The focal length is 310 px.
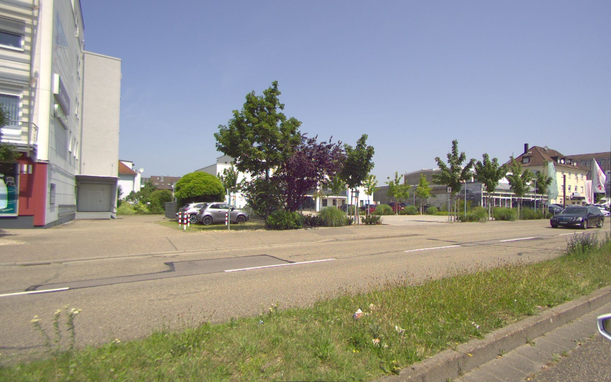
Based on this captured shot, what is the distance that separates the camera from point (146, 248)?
988cm

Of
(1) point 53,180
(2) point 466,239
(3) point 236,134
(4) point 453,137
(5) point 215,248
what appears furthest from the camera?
(4) point 453,137

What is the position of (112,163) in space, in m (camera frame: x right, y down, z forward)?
(-18.46, -2.69, 29.58)

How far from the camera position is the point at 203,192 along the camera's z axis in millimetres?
28401

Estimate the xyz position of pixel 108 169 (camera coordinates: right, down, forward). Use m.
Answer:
(-18.69, -2.16, 29.44)

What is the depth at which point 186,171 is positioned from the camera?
2837 centimetres

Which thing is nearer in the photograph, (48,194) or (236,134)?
(236,134)

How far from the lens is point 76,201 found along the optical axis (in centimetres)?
2836

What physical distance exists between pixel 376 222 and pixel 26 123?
61.8ft

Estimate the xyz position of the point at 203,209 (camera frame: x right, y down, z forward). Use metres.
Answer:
(-6.99, 1.07, 20.93)

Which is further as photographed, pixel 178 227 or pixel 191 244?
pixel 178 227

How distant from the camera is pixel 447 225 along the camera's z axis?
2034 centimetres

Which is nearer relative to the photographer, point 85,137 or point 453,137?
point 453,137

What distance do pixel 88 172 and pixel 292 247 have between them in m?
24.4

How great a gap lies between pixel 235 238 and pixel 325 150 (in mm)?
5844

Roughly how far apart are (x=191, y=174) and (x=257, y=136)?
15.3 meters

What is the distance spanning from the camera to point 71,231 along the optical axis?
13.1 m

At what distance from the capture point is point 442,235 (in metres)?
15.3

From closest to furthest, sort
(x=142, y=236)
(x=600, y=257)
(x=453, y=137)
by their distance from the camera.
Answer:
1. (x=600, y=257)
2. (x=142, y=236)
3. (x=453, y=137)

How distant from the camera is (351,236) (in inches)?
539

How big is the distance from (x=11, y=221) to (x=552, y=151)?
9221cm

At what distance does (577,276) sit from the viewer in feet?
19.0

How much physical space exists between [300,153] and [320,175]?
191 centimetres
